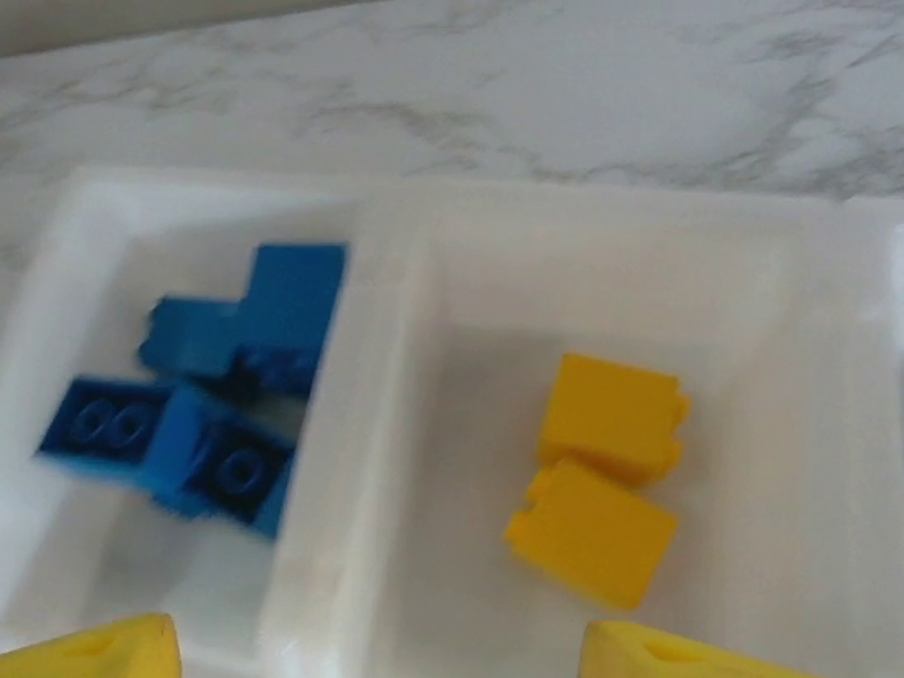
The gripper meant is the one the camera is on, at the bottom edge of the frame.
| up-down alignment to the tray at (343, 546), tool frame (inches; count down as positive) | 1 |
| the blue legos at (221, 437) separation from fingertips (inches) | 6 |
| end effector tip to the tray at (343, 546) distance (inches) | 3 |
